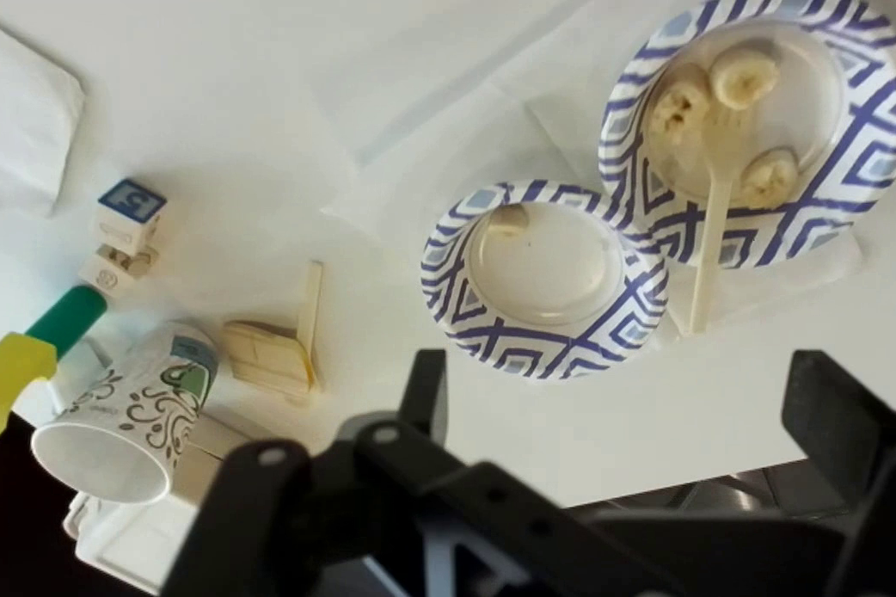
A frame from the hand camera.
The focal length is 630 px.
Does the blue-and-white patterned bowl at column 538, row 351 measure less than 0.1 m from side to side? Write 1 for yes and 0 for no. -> 0
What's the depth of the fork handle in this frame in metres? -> 0.340 m
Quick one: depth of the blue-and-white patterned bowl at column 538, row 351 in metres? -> 0.433 m
